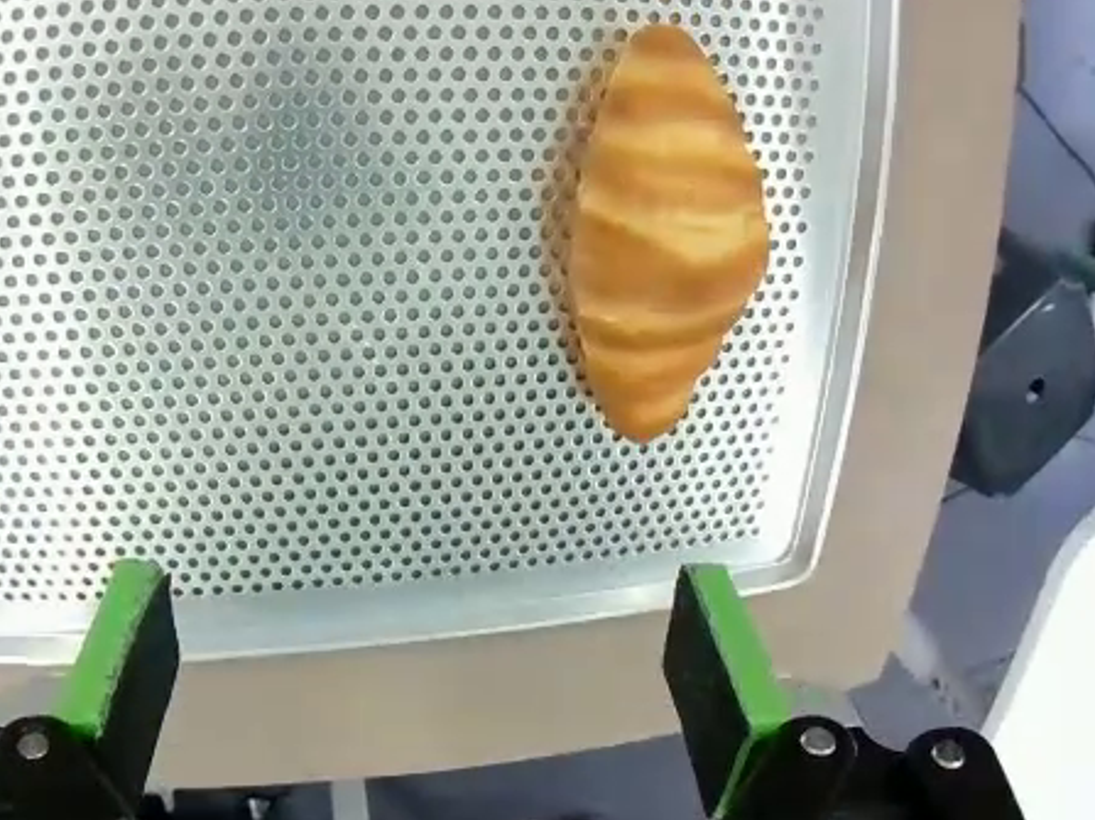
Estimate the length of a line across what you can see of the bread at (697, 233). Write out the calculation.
Real size ≈ 6.6 cm
Opposite edges: (571, 233), (767, 233)
Apparent size = 767 - 571 = 196 px
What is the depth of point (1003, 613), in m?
1.714
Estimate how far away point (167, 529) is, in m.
0.336
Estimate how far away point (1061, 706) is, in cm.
50.0
